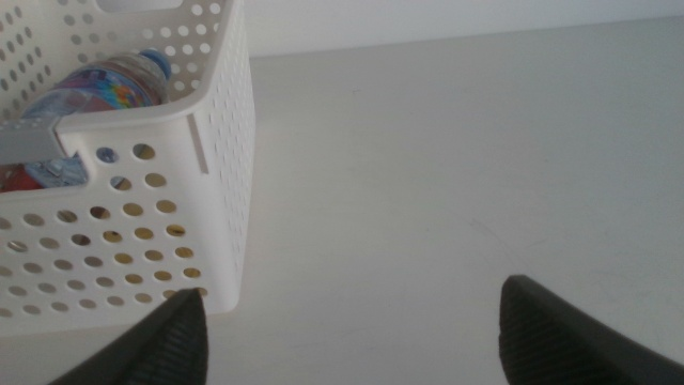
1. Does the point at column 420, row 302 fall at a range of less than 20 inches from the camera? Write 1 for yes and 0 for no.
1
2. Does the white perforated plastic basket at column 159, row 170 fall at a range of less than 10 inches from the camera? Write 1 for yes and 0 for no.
1
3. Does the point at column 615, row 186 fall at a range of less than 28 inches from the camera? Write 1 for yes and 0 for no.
1
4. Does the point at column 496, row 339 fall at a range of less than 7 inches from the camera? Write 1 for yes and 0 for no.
0
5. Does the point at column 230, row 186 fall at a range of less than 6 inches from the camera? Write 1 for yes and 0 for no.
0
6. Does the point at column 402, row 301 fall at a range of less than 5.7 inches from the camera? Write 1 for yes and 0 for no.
0
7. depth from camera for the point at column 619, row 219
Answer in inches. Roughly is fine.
Approx. 13 inches.
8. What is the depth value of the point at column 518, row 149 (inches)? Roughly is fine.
Approx. 16 inches.
